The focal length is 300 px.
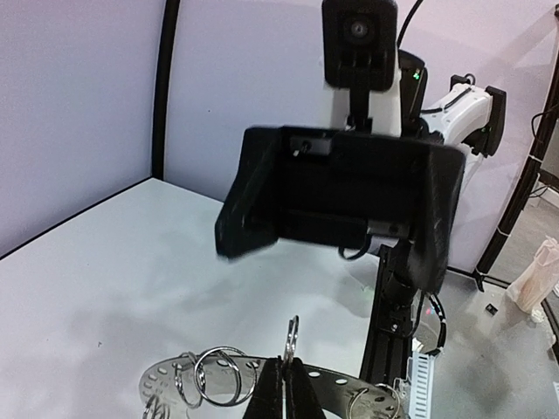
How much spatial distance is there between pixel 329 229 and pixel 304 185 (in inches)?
1.12

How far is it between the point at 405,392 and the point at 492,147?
406mm

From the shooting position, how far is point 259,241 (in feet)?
0.50

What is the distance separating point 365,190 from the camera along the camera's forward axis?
6.28 inches

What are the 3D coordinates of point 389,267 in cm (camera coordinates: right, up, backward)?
(21.8, -10.8, -53.2)

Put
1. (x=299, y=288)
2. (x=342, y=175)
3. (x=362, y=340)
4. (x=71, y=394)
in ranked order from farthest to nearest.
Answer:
(x=299, y=288), (x=362, y=340), (x=71, y=394), (x=342, y=175)

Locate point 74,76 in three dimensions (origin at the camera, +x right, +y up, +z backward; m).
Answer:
(-0.443, 0.297, -0.516)

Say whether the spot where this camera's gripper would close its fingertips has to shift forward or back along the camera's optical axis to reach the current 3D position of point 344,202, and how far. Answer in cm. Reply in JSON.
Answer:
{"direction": "forward", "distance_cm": 7.2}

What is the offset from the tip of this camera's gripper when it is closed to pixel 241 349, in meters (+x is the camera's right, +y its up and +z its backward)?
(-0.052, -0.156, -0.326)

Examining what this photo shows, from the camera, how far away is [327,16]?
4.77 inches

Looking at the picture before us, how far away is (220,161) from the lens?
840mm

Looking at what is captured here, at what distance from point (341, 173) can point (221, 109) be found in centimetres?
68.7

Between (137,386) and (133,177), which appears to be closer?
(137,386)

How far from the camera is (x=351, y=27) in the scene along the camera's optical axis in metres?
0.12

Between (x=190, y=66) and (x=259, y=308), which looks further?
(x=190, y=66)

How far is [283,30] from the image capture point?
0.63 meters

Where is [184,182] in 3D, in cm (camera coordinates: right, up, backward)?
(-28.4, 9.0, -91.6)

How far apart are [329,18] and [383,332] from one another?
504 millimetres

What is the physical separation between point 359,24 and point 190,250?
56.3 centimetres

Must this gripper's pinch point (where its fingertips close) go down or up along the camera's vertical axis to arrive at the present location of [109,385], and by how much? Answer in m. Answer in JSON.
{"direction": "down", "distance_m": 0.181}

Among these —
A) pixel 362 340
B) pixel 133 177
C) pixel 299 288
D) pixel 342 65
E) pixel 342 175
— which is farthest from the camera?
pixel 133 177

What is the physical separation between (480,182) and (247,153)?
2.198 feet

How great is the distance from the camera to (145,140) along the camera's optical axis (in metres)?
0.83

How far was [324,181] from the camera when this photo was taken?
0.542 ft

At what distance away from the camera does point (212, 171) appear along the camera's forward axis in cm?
86.2

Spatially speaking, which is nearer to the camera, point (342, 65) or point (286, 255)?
point (342, 65)

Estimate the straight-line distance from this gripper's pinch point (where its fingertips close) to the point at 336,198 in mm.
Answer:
100
